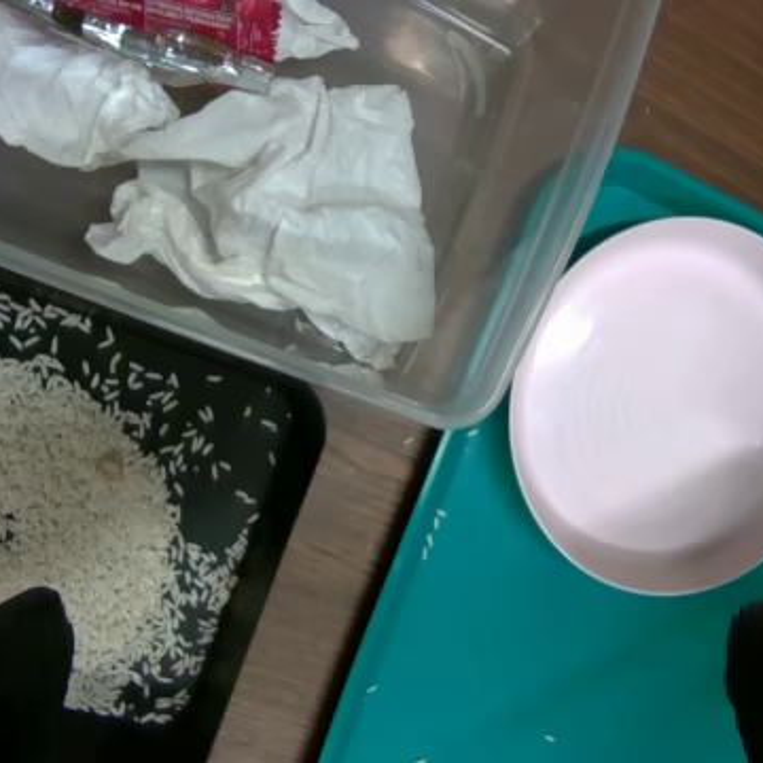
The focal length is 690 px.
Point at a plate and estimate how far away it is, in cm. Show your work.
Location: (677, 416)
Endpoints: (600, 578), (758, 235)
Apparent size = sqrt((758 - 600)^2 + (578 - 235)^2) = 378 px
Physical size ≈ 18.6 cm
Distance = focal length * physical size / apparent size = 690 * 18.6 / 378 = 34.0 cm
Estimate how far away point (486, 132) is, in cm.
31.8
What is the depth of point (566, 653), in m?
0.357
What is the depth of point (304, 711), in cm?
33.1
